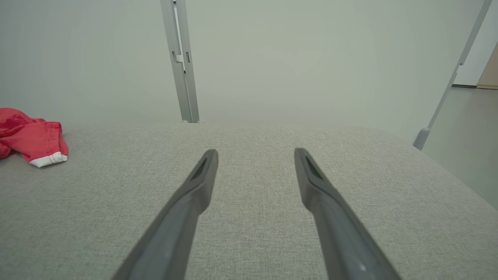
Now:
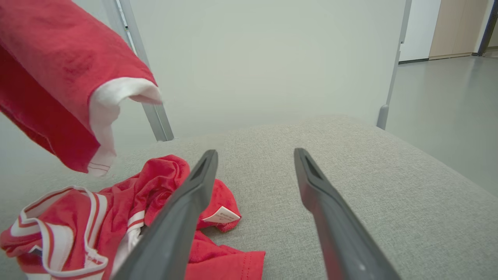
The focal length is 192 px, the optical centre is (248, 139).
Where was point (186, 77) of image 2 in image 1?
[224, 59]
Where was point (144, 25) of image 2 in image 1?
out of view
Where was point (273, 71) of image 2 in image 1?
[314, 69]
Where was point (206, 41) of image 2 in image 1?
[251, 25]
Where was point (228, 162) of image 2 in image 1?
[257, 157]
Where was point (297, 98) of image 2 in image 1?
[333, 102]
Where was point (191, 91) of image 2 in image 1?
[225, 75]
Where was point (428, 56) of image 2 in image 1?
[476, 84]
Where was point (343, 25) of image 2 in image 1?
[402, 33]
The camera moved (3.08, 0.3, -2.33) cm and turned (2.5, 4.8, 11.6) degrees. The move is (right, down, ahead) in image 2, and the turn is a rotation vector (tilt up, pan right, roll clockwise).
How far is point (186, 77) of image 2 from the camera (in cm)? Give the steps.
Same point in image 1: (224, 59)
Lens distortion: small
Corrected for the turn = (224, 59) rotated by (-2.5, -4.8, -11.6) degrees = (193, 75)
Parallax in x = 193 − 186 = 7 px, too small to triangulate
Depth ≈ 70.8 cm
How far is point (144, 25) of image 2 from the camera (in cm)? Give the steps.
Same point in image 1: out of view, so can't triangulate
Depth ≈ 61.8 cm
